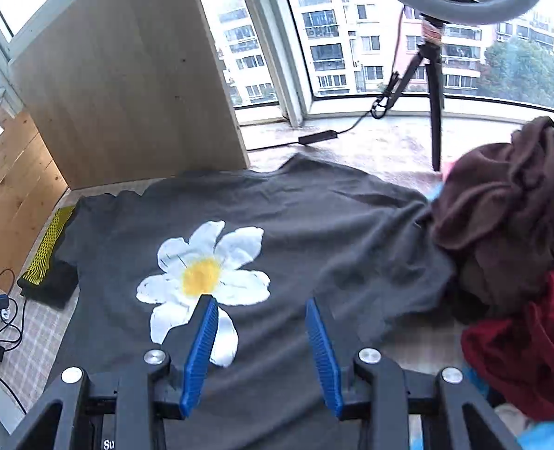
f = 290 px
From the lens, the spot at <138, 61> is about 36.4 cm away.
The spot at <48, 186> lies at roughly 61.2 cm from the camera.
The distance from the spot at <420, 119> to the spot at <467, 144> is 10.4 cm.
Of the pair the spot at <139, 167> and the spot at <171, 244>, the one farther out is the spot at <139, 167>.
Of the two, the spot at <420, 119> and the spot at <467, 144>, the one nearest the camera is the spot at <467, 144>.
